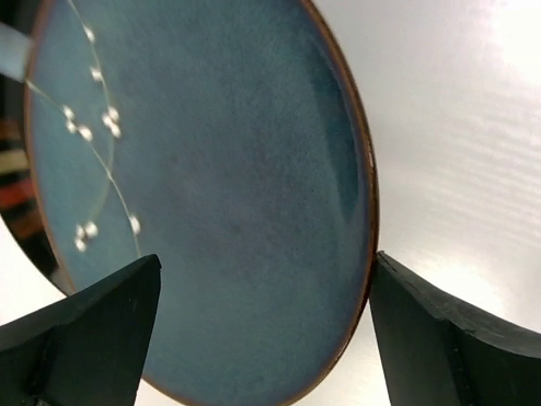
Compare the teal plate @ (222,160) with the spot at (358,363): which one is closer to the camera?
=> The nearer one is the teal plate @ (222,160).
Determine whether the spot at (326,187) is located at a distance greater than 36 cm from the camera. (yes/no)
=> No
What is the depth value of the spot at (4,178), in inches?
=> About 9.8 in.
